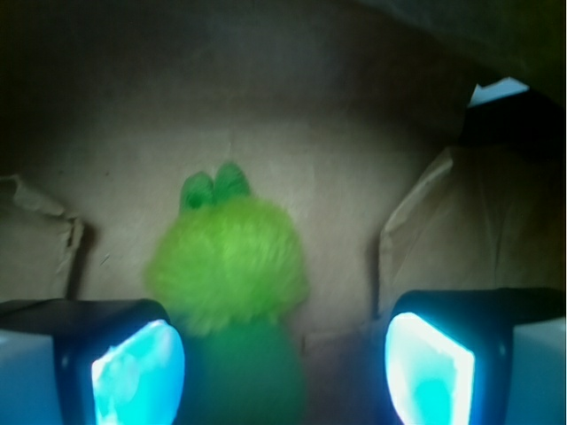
How far from point (x=142, y=131) is point (x=365, y=224)?
A: 4.0 centimeters B: 1.8 centimeters C: 8.6 centimeters
Answer: C
For the log: distance between point (x=275, y=55) and point (x=362, y=96)?
A: 5.7 centimeters B: 3.6 centimeters
Answer: B
I want to know how far point (x=365, y=224) is from the camera.
A: 10.7 centimeters B: 4.9 centimeters
Answer: A
Does point (x=142, y=131) lie beyond 16 centimeters of the camera?
A: No B: Yes
Answer: A
